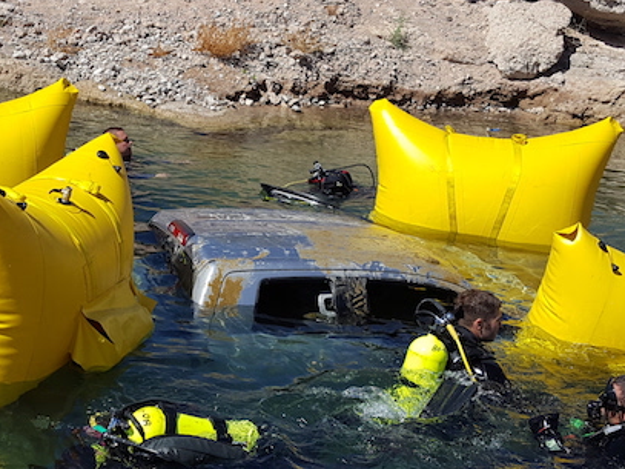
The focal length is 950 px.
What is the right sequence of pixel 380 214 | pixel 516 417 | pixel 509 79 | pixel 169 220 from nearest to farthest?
pixel 516 417 < pixel 169 220 < pixel 380 214 < pixel 509 79

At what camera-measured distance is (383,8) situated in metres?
15.4

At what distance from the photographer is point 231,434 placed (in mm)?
4697

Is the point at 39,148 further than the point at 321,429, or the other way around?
the point at 39,148

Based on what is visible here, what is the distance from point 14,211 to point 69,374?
128 cm

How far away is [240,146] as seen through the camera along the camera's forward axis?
37.6ft

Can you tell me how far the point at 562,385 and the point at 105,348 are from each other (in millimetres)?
2935

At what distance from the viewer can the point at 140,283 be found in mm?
6784

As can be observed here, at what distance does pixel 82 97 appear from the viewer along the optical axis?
496 inches

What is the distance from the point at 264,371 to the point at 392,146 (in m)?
2.95

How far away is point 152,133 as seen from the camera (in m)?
11.6

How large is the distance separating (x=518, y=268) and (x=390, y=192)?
4.07 feet

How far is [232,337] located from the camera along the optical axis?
6.13m

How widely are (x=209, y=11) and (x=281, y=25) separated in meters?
1.12

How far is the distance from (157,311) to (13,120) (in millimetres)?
2146

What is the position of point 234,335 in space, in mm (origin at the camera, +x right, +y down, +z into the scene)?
(-513, 656, 6137)

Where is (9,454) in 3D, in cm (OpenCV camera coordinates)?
(-154, 112, 471)

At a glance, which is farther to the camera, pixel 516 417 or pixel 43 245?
pixel 516 417

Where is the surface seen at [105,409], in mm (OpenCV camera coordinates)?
(-1154, 973, 5199)

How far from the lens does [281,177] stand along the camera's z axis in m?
10.4

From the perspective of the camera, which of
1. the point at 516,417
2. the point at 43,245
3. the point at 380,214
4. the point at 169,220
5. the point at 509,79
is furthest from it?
the point at 509,79

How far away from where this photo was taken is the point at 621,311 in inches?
250

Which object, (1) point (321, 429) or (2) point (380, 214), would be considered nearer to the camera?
(1) point (321, 429)
